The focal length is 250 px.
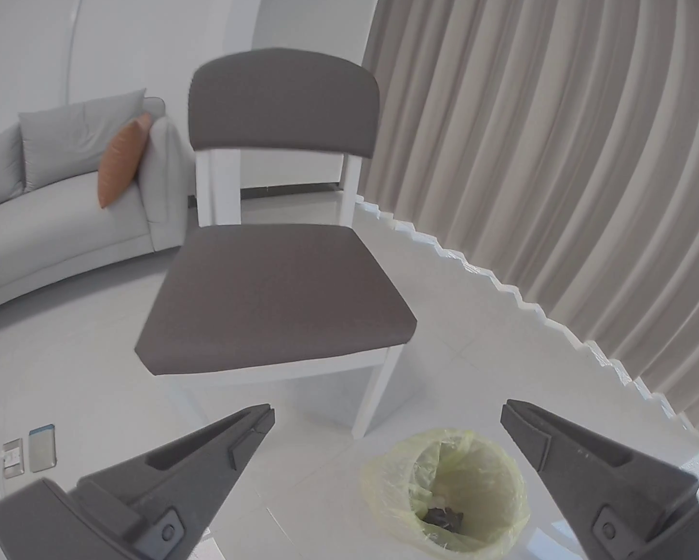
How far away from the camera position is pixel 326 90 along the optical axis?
0.421 m

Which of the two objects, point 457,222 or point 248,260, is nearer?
point 248,260

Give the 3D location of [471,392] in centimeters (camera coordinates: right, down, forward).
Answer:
(39.9, 37.9, 72.6)

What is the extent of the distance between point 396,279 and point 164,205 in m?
1.082

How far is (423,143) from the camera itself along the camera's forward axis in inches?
59.31

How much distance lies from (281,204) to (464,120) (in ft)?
4.584

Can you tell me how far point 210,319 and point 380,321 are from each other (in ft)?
0.674

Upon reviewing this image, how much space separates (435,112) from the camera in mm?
1378

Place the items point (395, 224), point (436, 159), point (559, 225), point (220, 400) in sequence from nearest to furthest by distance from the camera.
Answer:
point (220, 400) < point (559, 225) < point (436, 159) < point (395, 224)

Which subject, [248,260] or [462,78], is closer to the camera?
[248,260]

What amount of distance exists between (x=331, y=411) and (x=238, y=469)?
642 mm

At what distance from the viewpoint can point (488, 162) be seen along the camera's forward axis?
1.235m

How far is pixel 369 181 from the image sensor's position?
1974mm

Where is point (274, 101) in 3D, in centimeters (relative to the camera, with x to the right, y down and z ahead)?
(-15.1, -33.6, 40.9)

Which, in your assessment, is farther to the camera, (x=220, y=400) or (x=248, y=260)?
(x=220, y=400)

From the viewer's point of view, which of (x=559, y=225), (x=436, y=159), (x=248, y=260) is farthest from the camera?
(x=436, y=159)

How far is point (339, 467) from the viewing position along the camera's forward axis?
517mm

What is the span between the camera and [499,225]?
127.5 cm

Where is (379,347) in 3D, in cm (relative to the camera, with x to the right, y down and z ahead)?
(3.8, 8.7, 31.3)

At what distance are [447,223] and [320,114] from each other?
1297 millimetres

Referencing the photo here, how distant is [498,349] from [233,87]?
1.181m

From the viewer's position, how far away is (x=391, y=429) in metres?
0.612

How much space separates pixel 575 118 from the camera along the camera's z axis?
0.767 m
